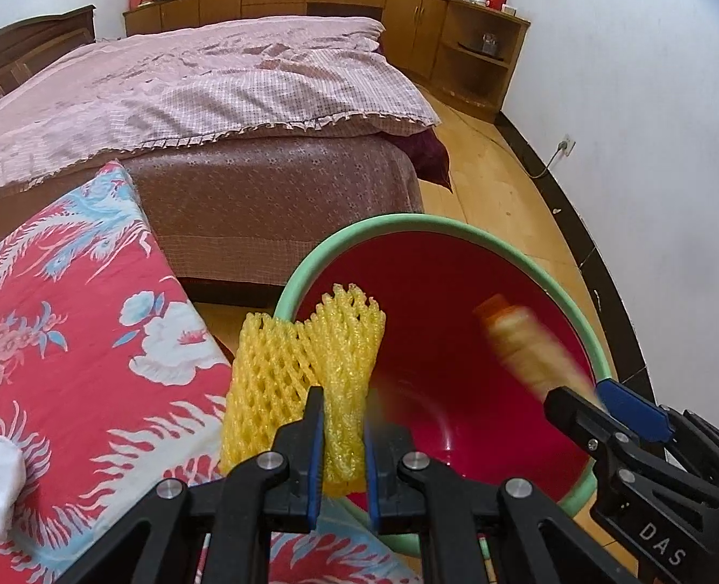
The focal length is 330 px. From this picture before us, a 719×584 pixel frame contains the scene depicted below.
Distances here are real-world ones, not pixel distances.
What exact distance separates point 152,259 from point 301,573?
0.653ft

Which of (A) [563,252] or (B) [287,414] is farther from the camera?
(A) [563,252]

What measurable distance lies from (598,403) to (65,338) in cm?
30.3

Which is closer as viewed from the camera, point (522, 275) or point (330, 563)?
point (330, 563)

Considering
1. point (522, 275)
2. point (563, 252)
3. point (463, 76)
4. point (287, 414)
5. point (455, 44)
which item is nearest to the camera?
point (287, 414)

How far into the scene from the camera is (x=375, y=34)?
1196 mm

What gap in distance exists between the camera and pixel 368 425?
93mm

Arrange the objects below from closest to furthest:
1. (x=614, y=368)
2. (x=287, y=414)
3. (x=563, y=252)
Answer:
(x=287, y=414) → (x=614, y=368) → (x=563, y=252)

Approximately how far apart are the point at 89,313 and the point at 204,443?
0.12 m

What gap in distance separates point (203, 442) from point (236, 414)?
0.095 ft

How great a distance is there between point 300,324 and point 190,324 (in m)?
0.07

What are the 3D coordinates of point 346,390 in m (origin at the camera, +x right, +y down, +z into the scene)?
(-0.005, 0.035, 0.116)

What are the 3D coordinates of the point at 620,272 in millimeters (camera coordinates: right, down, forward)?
(905, -86, 886)

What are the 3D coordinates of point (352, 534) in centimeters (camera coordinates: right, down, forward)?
(-0.2, 9.8, 10.8)

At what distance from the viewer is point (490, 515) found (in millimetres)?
59

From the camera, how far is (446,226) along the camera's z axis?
0.848ft

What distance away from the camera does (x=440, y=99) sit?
2.00 metres

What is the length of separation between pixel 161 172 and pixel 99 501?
1.753ft

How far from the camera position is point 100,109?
46.8 cm

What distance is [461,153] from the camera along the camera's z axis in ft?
4.94

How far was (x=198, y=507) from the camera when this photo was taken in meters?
0.06

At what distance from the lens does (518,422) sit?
27.3cm

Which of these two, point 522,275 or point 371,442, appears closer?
point 371,442
